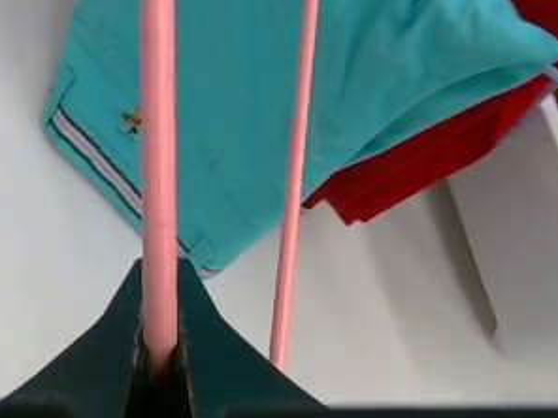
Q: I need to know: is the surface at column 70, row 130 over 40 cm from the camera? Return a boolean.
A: True
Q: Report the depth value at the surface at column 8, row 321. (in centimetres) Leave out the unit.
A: 49.6
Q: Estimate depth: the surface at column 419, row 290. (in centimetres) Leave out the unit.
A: 62.1
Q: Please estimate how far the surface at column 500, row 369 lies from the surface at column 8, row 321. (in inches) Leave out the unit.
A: 15.2
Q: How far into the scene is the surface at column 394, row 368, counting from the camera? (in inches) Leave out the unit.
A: 23.1
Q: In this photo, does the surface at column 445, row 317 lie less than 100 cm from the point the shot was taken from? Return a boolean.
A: True
